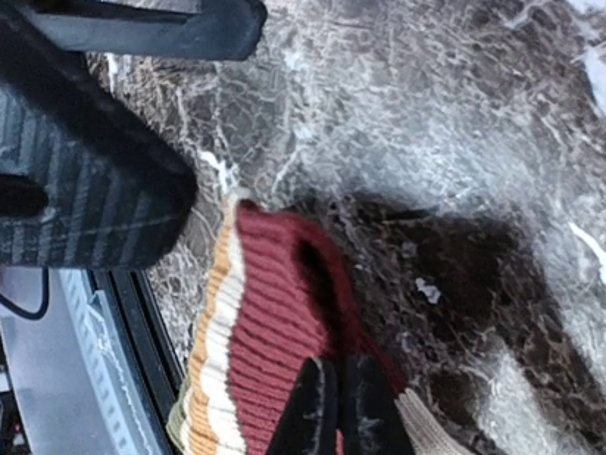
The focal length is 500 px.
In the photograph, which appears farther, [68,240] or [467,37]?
[467,37]

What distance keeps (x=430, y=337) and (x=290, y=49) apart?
0.329ft

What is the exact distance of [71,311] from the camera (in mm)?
332

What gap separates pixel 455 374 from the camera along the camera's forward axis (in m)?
0.121

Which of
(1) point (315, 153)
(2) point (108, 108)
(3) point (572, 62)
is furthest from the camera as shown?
(1) point (315, 153)

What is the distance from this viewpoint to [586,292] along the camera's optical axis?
0.095m

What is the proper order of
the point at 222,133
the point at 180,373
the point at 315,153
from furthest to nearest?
the point at 180,373, the point at 222,133, the point at 315,153

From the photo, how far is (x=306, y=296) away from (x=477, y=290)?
4.4cm

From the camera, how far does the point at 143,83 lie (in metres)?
0.240

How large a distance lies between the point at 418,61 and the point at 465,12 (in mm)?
18

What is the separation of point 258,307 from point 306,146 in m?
0.064

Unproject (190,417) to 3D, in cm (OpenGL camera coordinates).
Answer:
(-3.2, -5.4, -13.5)

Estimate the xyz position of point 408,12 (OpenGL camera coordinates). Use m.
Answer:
(0.028, 0.057, -0.124)

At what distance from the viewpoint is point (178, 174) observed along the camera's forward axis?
56 mm

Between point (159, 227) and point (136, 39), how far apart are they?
0.073 metres

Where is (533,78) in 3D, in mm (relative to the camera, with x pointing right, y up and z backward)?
(51, 33, -101)

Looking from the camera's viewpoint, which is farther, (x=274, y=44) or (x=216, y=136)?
(x=216, y=136)

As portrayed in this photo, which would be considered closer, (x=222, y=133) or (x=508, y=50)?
(x=508, y=50)

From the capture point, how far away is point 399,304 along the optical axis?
133mm

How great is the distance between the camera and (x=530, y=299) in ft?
0.345

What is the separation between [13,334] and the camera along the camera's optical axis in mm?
535

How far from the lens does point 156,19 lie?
0.108 meters

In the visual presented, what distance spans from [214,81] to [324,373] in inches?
5.92
